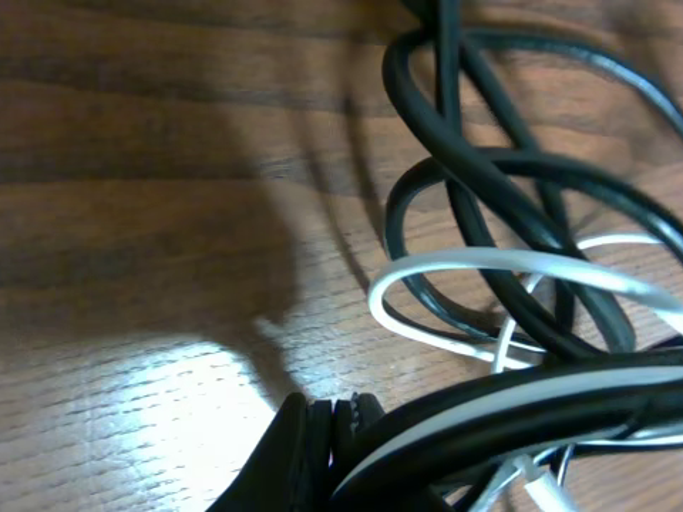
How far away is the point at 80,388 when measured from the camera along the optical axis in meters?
0.094

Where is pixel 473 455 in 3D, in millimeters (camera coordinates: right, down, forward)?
(17, 26, 61)

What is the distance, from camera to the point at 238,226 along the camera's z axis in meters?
0.098

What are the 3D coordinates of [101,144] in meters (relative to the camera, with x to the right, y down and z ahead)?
(-0.044, -0.020, 0.082)

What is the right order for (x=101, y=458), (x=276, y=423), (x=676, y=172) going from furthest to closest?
(x=676, y=172) > (x=101, y=458) > (x=276, y=423)

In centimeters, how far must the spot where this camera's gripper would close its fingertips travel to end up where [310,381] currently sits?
2.4

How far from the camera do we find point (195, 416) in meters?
0.108

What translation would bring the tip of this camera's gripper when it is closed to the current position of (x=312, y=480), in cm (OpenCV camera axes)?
(-0.2, 0.1, -2.3)

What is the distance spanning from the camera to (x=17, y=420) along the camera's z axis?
0.091 metres

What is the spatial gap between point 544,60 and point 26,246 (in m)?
0.125

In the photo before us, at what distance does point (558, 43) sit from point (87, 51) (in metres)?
0.109

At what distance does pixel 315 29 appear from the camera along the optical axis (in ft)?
0.302

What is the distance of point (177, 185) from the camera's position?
0.090 meters

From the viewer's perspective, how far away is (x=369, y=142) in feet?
0.344

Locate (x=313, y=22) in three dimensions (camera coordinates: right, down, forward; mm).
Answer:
(-6, -47, 92)

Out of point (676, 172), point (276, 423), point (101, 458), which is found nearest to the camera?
point (276, 423)

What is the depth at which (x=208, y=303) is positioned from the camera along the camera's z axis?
101mm

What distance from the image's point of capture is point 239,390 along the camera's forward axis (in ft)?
0.363

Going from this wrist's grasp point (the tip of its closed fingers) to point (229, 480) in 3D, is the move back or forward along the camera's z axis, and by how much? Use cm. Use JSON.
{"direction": "forward", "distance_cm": 2.3}

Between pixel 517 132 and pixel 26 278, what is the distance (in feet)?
0.375

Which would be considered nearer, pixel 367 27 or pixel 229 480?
pixel 367 27

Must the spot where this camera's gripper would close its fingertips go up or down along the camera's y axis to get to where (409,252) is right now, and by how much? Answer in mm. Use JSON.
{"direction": "up", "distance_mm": 35}

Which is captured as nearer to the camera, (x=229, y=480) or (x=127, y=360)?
(x=127, y=360)

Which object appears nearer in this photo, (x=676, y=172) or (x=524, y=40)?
(x=524, y=40)

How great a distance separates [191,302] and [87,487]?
49 mm

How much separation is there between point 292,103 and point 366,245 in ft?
0.124

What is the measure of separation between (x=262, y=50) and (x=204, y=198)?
0.102 feet
